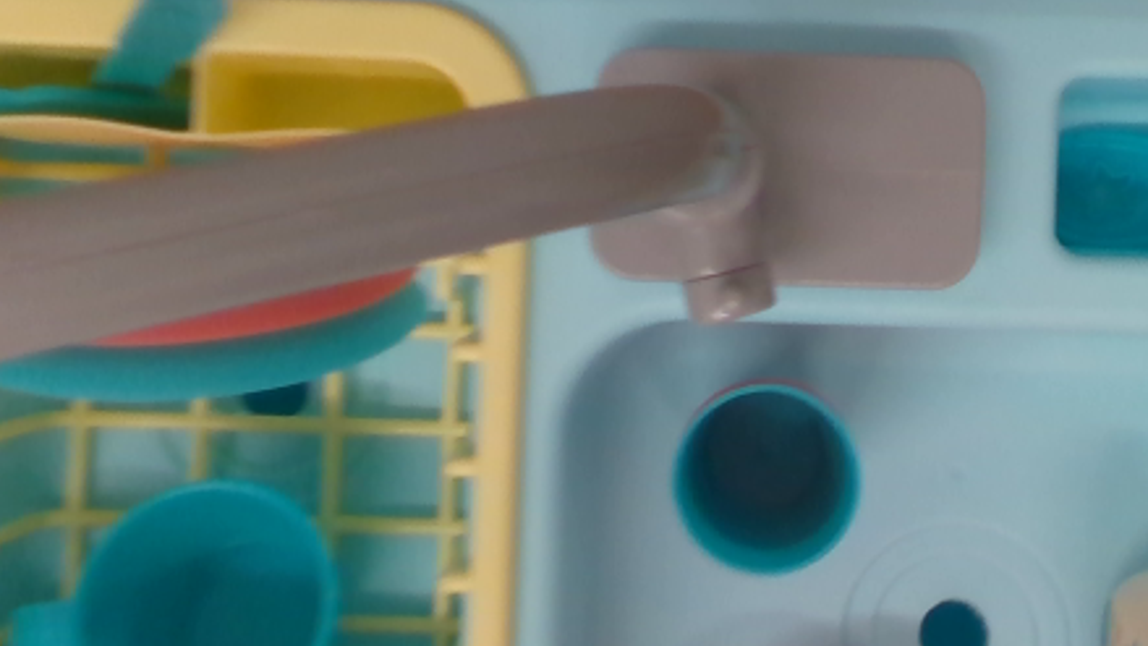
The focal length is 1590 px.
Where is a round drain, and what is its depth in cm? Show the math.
Position in the image: (953, 634)
Endpoints: (845, 639), (1070, 639)
Size in the image = 1070 - 845 = 225 px
True size ≈ 5.8 cm
Distance from the camera = focal length × true size / size in the image = 1590 × 5.8 / 225 = 41.0 cm
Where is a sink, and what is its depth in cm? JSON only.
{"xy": [1039, 375], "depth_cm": 41.2}
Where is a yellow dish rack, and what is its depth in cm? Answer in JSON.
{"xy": [479, 451], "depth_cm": 34.4}
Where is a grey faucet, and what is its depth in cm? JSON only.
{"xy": [278, 218], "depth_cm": 18.7}
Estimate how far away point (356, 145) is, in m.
0.20
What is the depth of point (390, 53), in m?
0.35
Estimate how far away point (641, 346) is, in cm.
38.8
